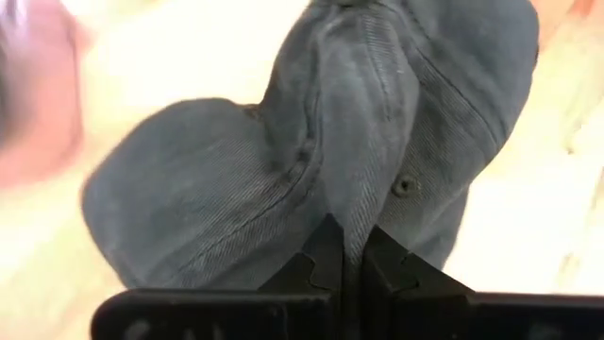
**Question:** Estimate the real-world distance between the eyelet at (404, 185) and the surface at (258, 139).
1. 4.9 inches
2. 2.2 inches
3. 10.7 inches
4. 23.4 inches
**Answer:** 2.

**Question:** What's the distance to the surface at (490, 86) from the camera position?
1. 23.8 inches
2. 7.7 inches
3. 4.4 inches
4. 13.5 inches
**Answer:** 3.

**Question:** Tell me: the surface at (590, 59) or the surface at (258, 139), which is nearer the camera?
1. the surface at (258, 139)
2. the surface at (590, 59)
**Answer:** 1.

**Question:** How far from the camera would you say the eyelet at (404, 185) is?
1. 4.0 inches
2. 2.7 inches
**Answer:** 1.

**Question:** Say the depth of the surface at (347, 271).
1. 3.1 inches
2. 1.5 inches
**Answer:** 1.

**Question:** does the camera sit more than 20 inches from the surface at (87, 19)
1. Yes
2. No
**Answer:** 2.

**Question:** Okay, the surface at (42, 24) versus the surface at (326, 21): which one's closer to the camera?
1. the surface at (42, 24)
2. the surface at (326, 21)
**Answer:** 2.

